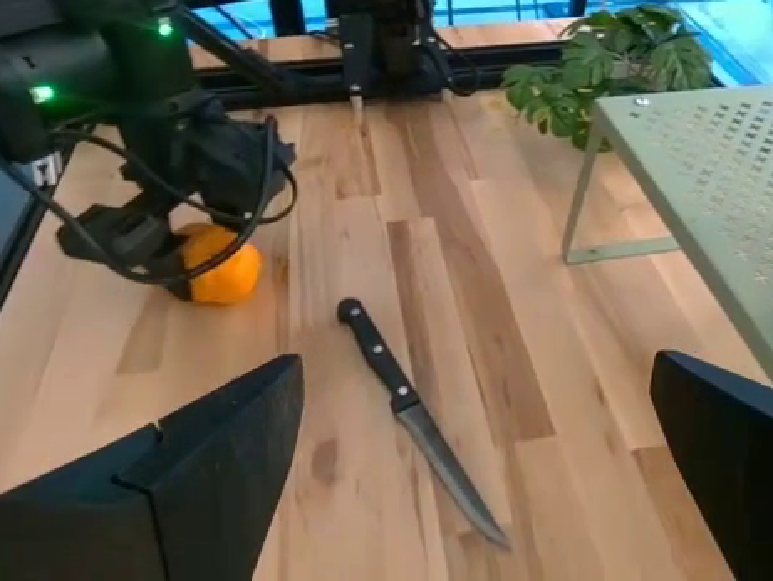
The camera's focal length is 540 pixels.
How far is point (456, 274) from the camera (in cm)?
46.1
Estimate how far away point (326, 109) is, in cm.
63.4
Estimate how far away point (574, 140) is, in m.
0.524
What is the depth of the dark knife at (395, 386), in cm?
38.3
